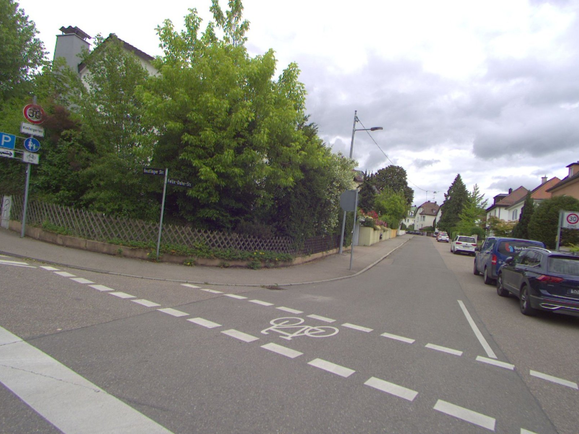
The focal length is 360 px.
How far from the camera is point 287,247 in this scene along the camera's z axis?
44.0ft

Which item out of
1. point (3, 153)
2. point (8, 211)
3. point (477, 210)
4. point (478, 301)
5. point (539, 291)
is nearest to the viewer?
point (539, 291)

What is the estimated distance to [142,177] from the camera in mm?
12273

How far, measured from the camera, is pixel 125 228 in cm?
1083

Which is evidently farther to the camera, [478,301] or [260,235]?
[260,235]

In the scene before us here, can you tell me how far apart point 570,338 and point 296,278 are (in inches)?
274

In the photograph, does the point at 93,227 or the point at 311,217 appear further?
the point at 311,217

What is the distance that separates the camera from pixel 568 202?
87.3ft

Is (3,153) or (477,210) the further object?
(477,210)

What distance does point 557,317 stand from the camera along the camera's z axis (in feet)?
28.9

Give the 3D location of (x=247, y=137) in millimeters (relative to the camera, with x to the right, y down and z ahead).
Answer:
(-1324, -2400, 11391)

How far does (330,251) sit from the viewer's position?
18963mm

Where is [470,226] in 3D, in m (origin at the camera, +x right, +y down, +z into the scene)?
(38.71, 1.95, 75.17)

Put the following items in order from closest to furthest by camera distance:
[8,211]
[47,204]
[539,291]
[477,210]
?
[539,291] < [47,204] < [8,211] < [477,210]

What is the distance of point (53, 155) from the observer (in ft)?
39.0

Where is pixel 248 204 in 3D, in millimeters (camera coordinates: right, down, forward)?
(-1446, -418, 12713)

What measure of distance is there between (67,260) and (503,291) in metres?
12.6

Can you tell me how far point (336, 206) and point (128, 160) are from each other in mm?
9014

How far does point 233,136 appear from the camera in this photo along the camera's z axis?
36.5ft

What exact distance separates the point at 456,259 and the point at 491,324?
1863 centimetres

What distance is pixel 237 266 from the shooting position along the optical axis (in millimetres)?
11710

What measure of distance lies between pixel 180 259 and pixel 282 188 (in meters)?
4.60

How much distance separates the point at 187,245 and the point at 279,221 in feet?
12.6
